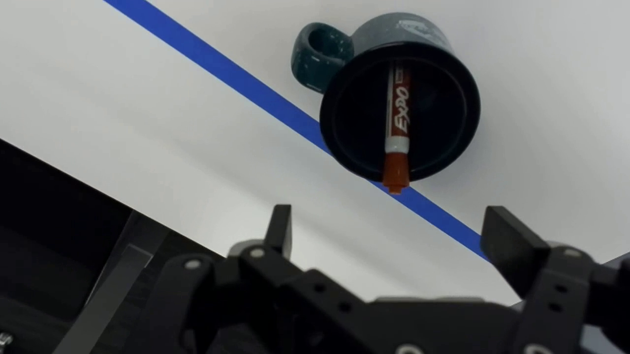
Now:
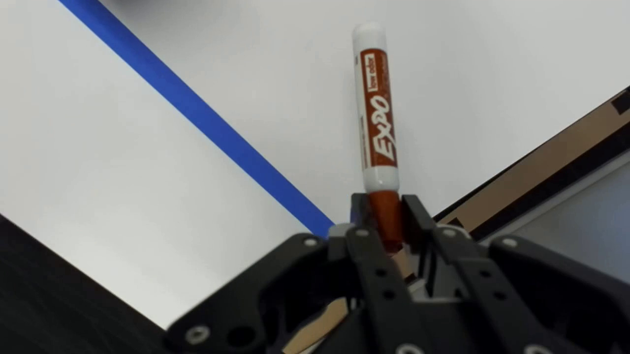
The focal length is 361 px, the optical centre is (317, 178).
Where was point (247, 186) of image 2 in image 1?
[449, 249]
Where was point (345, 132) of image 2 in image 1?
[541, 211]
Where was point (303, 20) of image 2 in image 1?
[516, 143]
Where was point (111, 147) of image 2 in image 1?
[341, 232]
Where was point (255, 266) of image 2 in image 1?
on the gripper
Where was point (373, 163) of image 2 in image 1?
moved
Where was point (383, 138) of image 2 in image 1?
moved
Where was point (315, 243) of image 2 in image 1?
on the gripper
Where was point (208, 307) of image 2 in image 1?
on the gripper
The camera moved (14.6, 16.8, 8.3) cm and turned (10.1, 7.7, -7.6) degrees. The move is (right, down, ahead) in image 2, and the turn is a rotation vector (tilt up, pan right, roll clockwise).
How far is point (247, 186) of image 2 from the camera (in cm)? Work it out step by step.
Match in image 1: (449, 249)
Lens distortion: small
Without the rotation = (449, 249) rotated by (-10.1, -7.7, 7.6) degrees = (387, 328)
Shift in y = 328 - 186 = 142 px
Pixels from centre = 328 - 178 = 150 px
Depth = (focal length * move down - pixels from centre * move ahead) / shift = (361 * 16.8 - 150 * 8.3) / 142 = (6064.8 - 1245) / 142 = 4819.8 / 142 = 33.9 cm
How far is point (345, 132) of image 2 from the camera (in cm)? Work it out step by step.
Match in image 1: (541, 211)
Lens distortion: small
Without the rotation = (541, 211) rotated by (-10.1, -7.7, 7.6) degrees = (476, 298)
Shift in y = 298 - 132 = 166 px
Pixels from centre = 298 - 178 = 120 px
Depth = (focal length * move down - pixels from centre * move ahead) / shift = (361 * 16.8 - 120 * 8.3) / 166 = (6064.8 - 996) / 166 = 5068.8 / 166 = 30.5 cm
